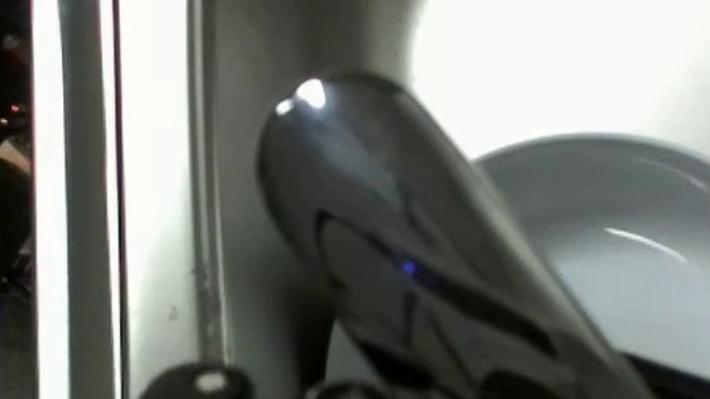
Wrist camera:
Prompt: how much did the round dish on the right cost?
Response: can't tell from the photo

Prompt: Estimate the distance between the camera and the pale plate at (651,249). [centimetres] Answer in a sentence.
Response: The pale plate at (651,249) sits about 38.0 cm away.

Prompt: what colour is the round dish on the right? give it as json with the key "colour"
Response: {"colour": "grey"}

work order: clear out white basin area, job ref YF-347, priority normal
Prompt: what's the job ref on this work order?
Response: the job ref is YF-347.

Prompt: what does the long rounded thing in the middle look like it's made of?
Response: it looks like it's made of shiny, polished metal.

